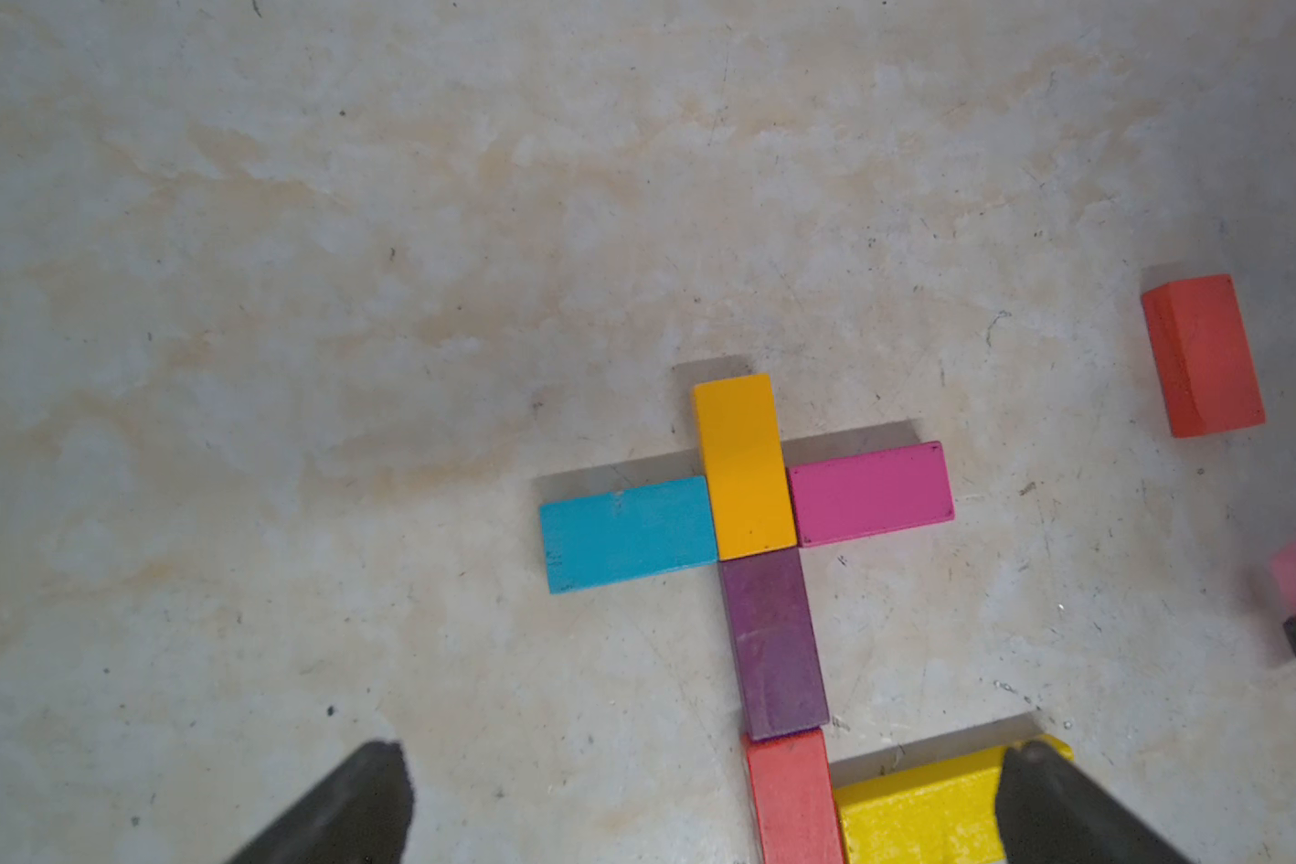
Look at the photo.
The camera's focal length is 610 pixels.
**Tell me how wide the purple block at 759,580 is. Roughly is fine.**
3 cm

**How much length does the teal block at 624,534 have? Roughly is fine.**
6 cm

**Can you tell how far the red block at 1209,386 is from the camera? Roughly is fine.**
24 cm

